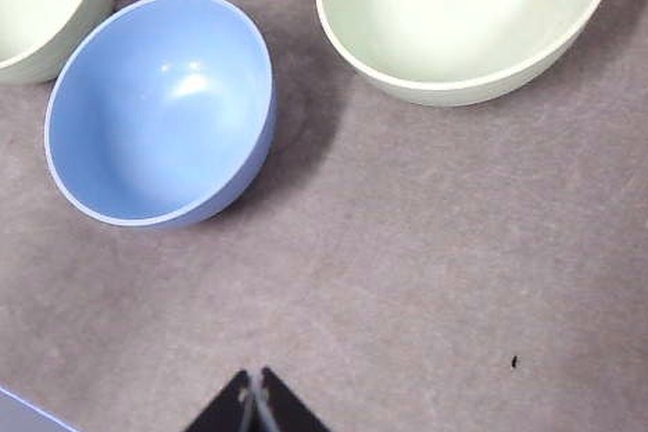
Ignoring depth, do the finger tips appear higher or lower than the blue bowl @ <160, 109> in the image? Lower
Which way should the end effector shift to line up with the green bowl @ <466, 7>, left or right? right
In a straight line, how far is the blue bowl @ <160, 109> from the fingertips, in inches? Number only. 11.6
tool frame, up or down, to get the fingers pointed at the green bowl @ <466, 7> up
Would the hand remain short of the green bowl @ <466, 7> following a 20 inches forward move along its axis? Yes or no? No
